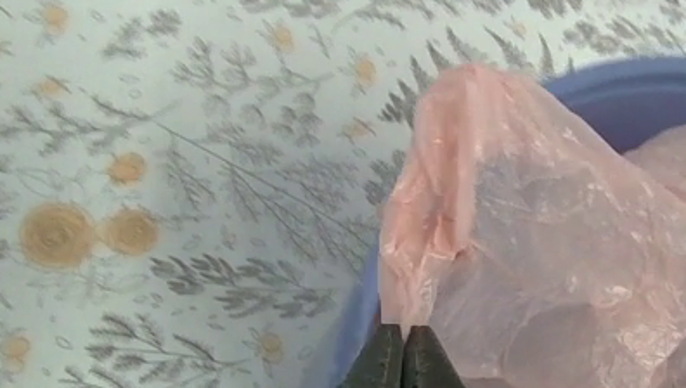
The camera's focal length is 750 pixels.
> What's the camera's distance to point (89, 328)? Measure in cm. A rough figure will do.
43
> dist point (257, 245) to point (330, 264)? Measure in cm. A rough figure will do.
5
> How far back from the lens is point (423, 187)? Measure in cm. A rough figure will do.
16
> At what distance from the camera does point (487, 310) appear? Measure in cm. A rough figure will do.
15
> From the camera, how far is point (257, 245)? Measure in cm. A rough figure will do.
46
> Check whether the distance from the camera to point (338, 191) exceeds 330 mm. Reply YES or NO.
YES
